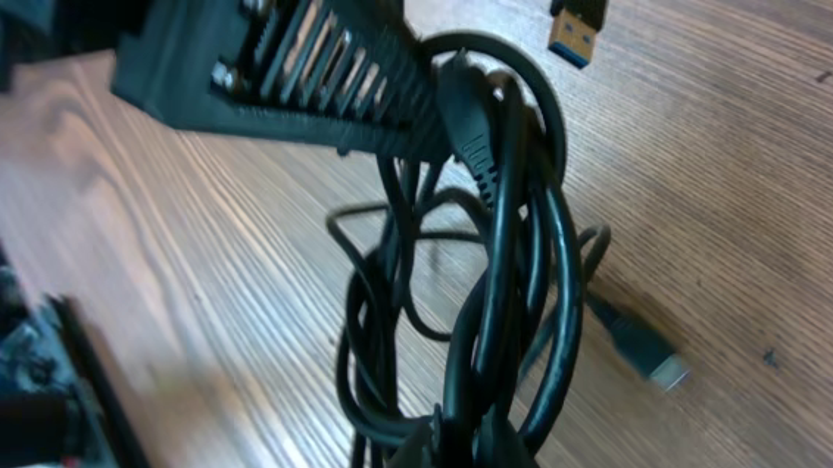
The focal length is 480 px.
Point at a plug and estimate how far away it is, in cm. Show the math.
Pixel: (640, 345)
Edges: (619, 352), (647, 324)
Size in the image = √((647 - 619)² + (352 - 324)²) = 40 px
Real size ≈ 2.0 cm
Depth = focal length × real size / size in the image = 480 × 2.0 / 40 = 24.0 cm
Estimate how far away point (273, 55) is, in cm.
12.2
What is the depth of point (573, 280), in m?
0.108
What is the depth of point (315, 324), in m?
0.338
